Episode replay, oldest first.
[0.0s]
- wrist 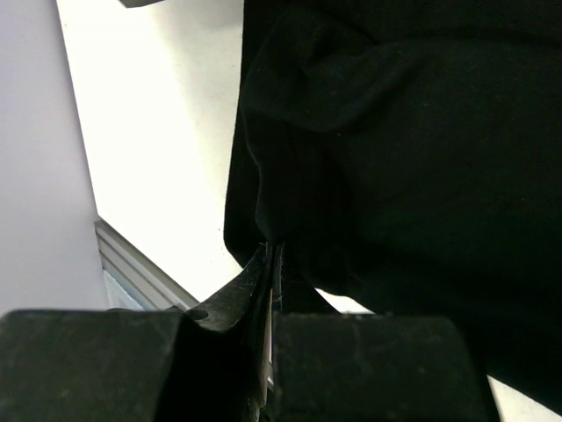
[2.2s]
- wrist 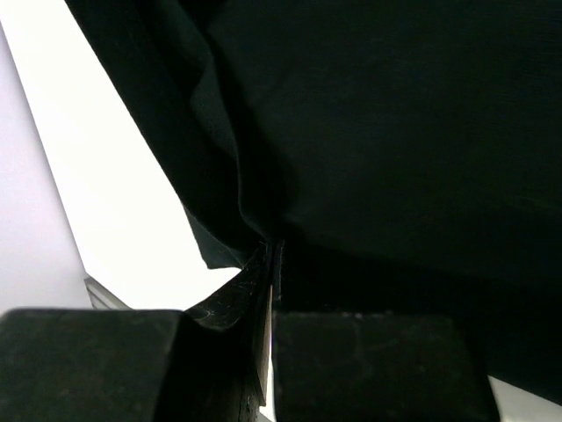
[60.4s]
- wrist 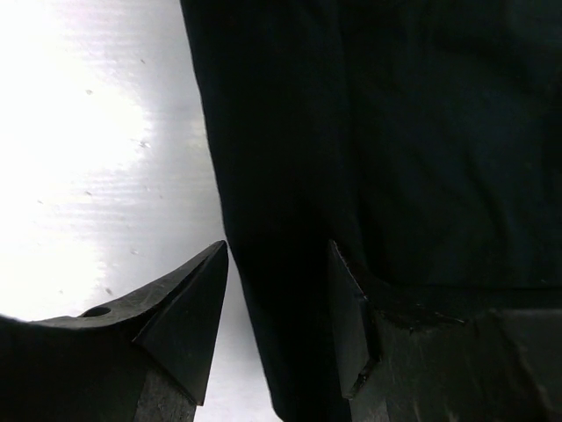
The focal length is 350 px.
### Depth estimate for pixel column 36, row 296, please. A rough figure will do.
7 inches

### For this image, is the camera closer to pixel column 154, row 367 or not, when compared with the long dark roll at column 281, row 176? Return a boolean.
true

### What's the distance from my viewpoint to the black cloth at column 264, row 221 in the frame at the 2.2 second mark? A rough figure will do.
5 inches

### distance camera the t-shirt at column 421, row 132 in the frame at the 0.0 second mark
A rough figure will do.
5 inches

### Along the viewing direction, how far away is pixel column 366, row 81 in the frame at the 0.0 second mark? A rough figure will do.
5 inches

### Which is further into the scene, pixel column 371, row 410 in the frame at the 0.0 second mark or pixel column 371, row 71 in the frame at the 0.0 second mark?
pixel column 371, row 71 in the frame at the 0.0 second mark

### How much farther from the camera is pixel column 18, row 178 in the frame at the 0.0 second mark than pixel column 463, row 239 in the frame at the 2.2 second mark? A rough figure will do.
12 inches

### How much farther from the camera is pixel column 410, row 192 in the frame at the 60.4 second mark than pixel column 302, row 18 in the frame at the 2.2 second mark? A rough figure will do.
3 inches

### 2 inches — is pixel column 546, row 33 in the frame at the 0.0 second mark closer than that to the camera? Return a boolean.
false

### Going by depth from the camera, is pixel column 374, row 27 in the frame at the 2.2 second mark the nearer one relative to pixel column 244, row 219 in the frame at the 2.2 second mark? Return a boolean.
true

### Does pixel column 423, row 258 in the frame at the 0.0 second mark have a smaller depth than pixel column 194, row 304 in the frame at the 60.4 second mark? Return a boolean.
false

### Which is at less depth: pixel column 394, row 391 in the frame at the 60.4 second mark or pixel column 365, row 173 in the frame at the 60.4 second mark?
pixel column 394, row 391 in the frame at the 60.4 second mark

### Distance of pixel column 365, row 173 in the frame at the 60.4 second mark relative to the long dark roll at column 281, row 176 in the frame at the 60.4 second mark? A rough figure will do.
2 inches

